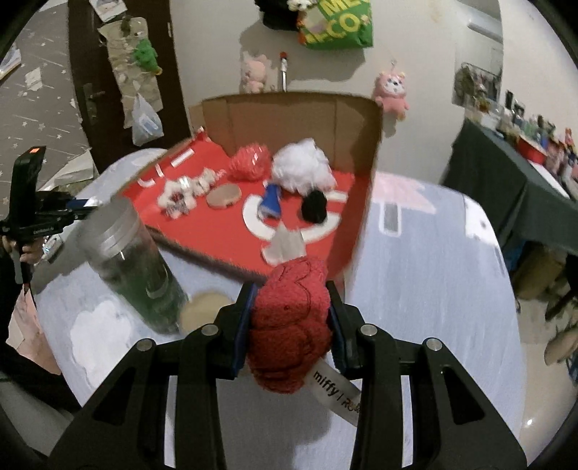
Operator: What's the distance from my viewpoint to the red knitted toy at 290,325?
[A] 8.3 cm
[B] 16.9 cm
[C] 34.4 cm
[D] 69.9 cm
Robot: A
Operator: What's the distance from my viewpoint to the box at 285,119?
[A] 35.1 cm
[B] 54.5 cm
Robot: A
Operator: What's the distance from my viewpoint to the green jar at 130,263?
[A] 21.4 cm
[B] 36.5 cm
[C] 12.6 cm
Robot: C
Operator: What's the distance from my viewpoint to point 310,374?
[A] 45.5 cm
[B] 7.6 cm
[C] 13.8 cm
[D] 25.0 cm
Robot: B
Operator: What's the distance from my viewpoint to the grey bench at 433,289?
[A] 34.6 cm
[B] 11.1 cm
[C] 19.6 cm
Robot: C
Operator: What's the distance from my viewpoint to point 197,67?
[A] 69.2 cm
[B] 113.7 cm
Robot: B
